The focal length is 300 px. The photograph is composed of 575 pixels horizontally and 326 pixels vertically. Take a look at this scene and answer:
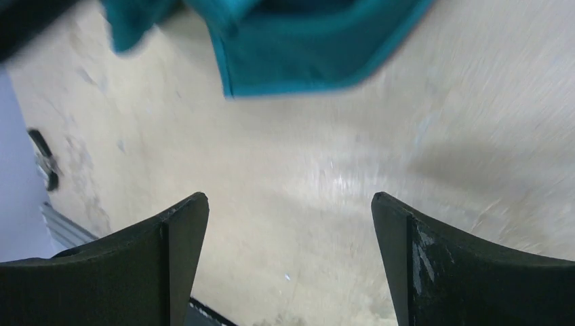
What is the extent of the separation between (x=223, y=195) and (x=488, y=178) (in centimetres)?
20.0

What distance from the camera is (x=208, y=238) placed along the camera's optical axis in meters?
0.299

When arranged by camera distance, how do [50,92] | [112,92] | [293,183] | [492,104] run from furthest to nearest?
[50,92] > [112,92] > [293,183] > [492,104]

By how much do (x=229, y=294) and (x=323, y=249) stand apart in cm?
14.6

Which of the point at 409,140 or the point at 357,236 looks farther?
the point at 357,236

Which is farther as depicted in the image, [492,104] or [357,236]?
[357,236]

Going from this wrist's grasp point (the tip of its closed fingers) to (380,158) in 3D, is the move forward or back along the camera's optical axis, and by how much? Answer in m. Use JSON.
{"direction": "forward", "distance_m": 0.023}

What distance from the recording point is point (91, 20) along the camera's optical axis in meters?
0.304

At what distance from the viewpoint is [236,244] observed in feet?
0.904

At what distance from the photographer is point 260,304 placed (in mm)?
282

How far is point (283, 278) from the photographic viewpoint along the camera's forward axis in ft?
0.825

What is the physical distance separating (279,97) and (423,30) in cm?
9.6

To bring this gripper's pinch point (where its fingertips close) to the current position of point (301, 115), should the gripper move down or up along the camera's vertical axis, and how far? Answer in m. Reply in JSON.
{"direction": "up", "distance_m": 0.050}

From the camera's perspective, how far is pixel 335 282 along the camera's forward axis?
22.0 cm

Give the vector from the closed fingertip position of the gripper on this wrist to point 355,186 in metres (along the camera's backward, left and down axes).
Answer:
(-0.038, -0.041, -0.004)

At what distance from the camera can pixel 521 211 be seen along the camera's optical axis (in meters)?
0.140

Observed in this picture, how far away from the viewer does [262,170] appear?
0.228 metres

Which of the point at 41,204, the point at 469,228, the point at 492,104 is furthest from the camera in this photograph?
the point at 41,204

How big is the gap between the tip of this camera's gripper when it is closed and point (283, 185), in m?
0.071

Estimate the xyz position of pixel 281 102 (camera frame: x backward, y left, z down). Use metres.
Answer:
(-0.200, 0.008, -0.045)

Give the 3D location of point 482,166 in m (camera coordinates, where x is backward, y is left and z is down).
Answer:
(-0.144, -0.093, -0.001)

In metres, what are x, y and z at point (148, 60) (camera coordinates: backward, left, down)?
(-0.270, 0.134, -0.099)

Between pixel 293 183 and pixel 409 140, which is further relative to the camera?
pixel 293 183

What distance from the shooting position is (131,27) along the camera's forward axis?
0.175 meters

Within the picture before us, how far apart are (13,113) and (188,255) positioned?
649mm

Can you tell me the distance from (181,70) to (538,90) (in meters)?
0.240

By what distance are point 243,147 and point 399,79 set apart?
12.7 cm
